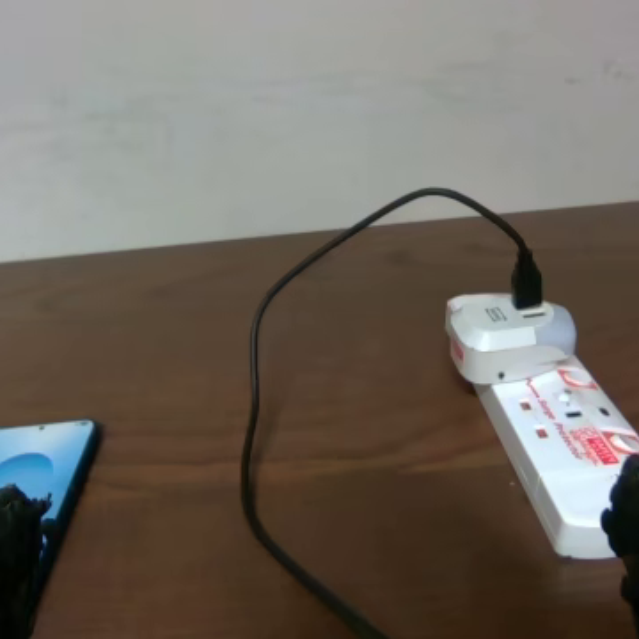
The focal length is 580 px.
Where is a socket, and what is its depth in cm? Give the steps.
Pixel: (558, 442)
Edge pixels: (523, 482), (631, 428)
Span in the image = sqrt((631 - 523)^2 + (482 - 428)^2) = 121 px
Physical span ≈ 6.6 cm
Depth = focal length * physical span / span in the image = 580 * 6.6 / 121 = 31.6 cm
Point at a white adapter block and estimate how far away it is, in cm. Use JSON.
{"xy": [501, 334], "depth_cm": 32.9}
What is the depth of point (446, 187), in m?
0.59
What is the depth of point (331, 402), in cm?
37.7
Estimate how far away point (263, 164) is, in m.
0.57
